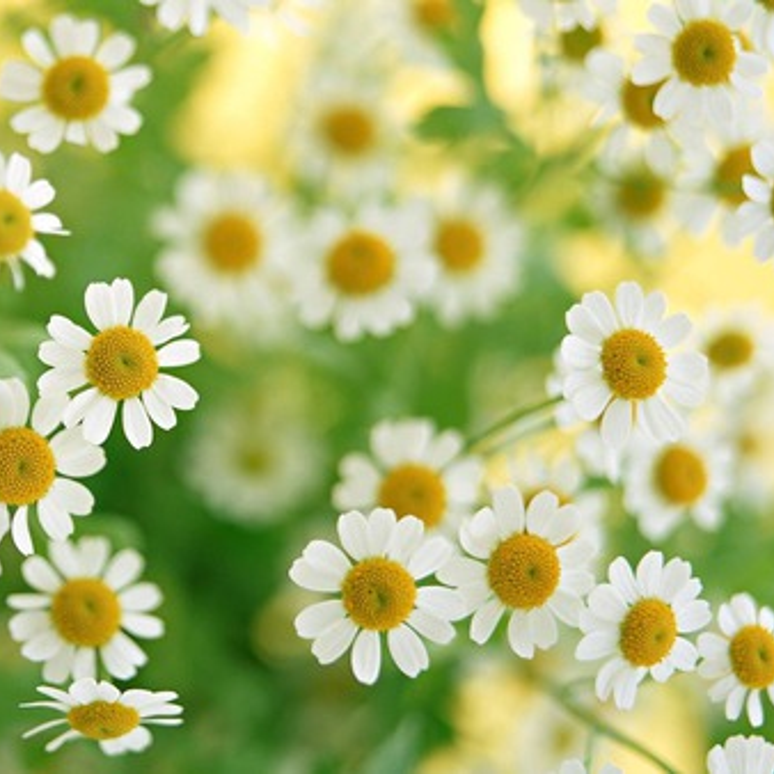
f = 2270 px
> the camera and the yellow pollen disc @ <523, 571> less than 20 centimetres apart?
nope
> Where along the depth axis is the white daisy @ <376, 594>, counting from the camera? Roughly is fine.
~27 centimetres
> How much farther from the viewer is point <701, 500> than point <511, 573>? Roughly is fine.
~6 centimetres
> How far is the daisy flower @ <24, 456> from me, looking through this camera? Roughly is fine.
~26 centimetres
> From the camera, how far is point <92, 88>? Roughly is fine.
~29 centimetres
> The white daisy @ <376, 594> to the yellow pollen disc @ <523, 571>, how far? Roughly is fine.
~2 centimetres
> Guess how far point <129, 344> is from the lens. Roughly is fine.
~27 centimetres
> distance the daisy flower @ <24, 456> and point <511, 573>
Roughly is fine.
~6 centimetres
